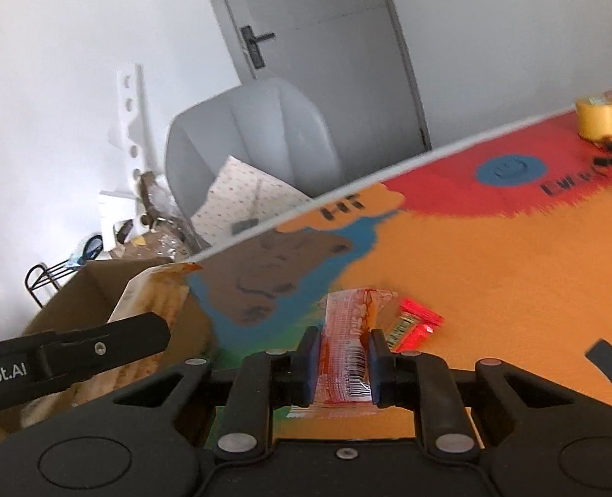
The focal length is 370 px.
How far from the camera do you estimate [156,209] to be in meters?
1.679

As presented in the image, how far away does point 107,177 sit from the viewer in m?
1.783

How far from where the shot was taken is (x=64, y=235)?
1.870m

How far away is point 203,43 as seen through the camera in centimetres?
158.1

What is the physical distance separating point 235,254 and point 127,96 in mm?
1570

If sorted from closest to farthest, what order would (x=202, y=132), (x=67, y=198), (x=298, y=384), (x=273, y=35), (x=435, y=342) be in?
(x=298, y=384)
(x=435, y=342)
(x=202, y=132)
(x=273, y=35)
(x=67, y=198)

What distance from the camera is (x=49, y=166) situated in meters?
1.678

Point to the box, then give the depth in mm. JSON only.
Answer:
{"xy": [87, 287], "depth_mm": 351}

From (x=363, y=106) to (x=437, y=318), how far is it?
72.27 inches

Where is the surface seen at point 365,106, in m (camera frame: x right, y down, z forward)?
(0.308, -0.765, 1.883)

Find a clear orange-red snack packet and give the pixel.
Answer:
(348, 351)

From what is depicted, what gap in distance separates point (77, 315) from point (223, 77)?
64.57 inches

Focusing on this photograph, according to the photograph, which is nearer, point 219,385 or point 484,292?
point 219,385

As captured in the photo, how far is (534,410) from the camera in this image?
0.058 m

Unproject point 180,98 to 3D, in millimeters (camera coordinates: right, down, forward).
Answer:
(-648, -747, 1685)

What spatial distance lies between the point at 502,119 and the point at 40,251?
2.557 meters

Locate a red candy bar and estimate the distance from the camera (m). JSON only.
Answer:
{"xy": [411, 324], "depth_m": 0.247}

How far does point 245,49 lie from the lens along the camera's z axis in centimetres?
163.6

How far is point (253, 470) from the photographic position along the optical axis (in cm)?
5.1

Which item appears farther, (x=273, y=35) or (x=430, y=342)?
(x=273, y=35)
